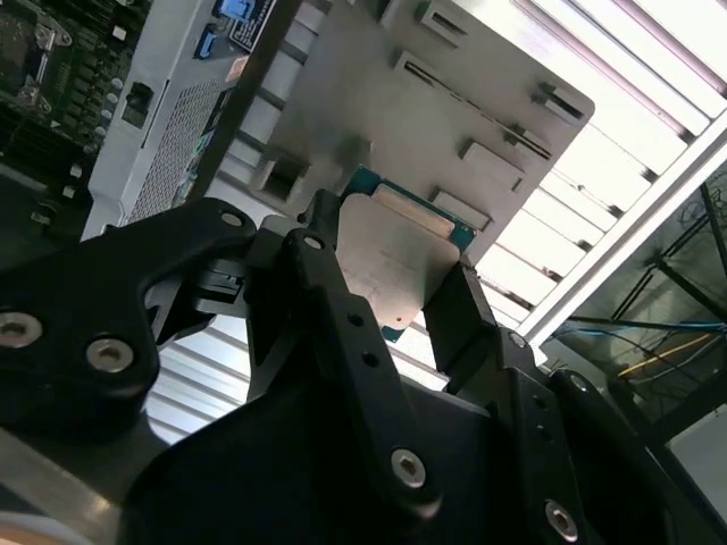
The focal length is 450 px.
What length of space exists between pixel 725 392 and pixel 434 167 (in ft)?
4.471

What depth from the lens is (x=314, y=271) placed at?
0.098 m

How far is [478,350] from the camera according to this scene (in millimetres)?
122

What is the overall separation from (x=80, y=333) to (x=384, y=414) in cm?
4.5

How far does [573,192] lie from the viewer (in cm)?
39.5

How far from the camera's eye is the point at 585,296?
1.454ft

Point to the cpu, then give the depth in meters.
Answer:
(398, 256), 0.145 meters

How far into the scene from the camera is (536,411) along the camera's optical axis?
89mm

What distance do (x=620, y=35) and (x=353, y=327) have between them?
373mm

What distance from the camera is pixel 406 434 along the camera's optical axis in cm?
6.6

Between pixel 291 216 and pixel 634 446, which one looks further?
pixel 291 216

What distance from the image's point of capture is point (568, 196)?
397 millimetres

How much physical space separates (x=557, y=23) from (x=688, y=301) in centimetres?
138.9

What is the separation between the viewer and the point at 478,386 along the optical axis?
0.357 ft

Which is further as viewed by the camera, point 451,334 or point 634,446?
point 451,334

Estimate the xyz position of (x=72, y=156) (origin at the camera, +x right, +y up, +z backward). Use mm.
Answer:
(-237, 93, -364)

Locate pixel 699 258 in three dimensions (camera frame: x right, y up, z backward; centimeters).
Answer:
(99.3, 3.5, -130.9)

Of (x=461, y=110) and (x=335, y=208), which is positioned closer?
(x=335, y=208)
